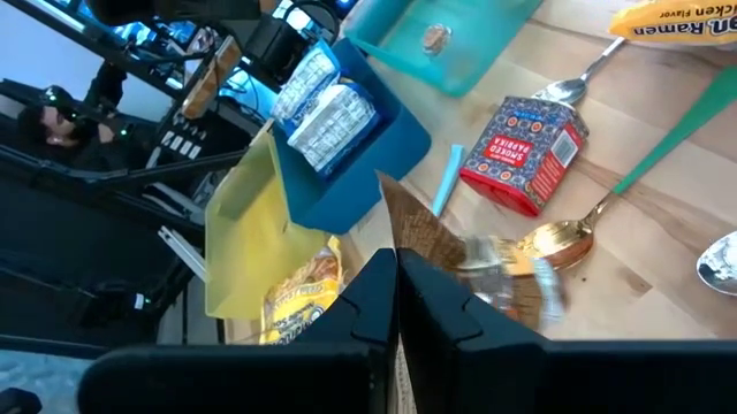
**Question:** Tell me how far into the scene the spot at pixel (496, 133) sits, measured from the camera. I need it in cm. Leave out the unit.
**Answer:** 30.8

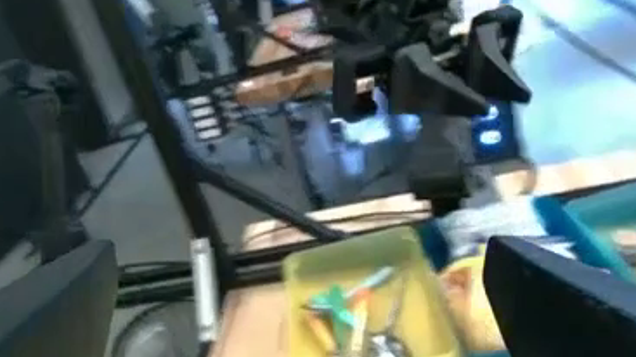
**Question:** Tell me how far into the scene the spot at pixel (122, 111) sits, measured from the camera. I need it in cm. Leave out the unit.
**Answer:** 444.4

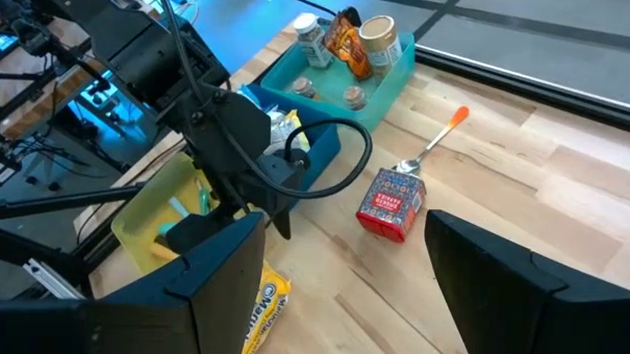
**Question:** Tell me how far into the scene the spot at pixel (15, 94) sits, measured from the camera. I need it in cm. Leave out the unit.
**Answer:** 143.3

